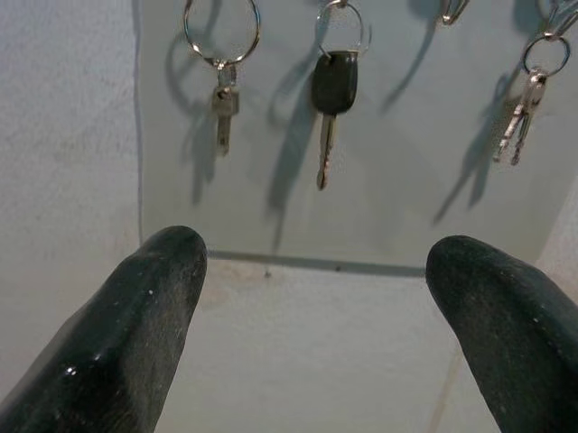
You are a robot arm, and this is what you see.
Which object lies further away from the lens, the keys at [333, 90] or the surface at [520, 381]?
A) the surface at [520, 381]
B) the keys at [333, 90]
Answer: B) the keys at [333, 90]
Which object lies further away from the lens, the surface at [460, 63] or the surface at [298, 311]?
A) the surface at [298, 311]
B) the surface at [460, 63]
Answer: A) the surface at [298, 311]
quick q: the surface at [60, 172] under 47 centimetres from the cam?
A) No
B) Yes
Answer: B) Yes
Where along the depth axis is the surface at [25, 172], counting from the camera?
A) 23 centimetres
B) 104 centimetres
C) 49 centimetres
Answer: A) 23 centimetres
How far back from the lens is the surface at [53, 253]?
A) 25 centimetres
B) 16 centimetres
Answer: A) 25 centimetres
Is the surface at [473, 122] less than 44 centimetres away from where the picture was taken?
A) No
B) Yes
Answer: B) Yes
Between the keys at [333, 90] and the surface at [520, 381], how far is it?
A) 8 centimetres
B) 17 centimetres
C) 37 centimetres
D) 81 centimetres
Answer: B) 17 centimetres
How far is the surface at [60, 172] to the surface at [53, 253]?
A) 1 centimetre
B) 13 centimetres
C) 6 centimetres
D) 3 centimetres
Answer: C) 6 centimetres
